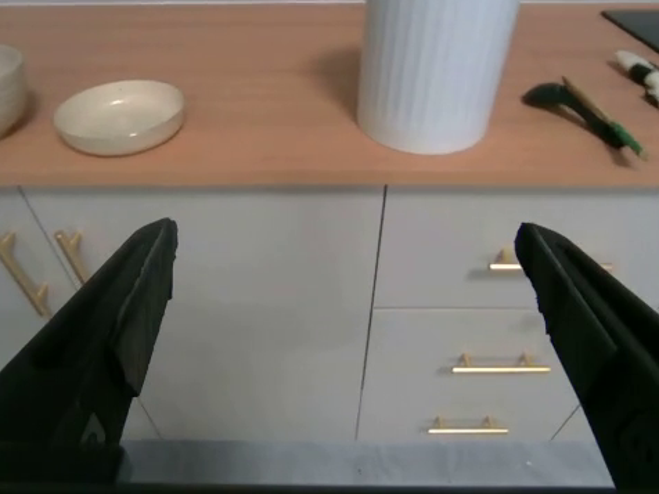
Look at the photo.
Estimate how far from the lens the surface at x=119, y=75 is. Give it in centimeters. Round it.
It's 58 centimeters away.
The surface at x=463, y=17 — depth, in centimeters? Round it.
The depth is 37 centimeters.
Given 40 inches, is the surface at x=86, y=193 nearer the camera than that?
Yes
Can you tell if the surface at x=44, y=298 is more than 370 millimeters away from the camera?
Yes
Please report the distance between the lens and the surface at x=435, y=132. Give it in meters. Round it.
Maybe 0.44 meters.
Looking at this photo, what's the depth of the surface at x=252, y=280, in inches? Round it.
22 inches or so.
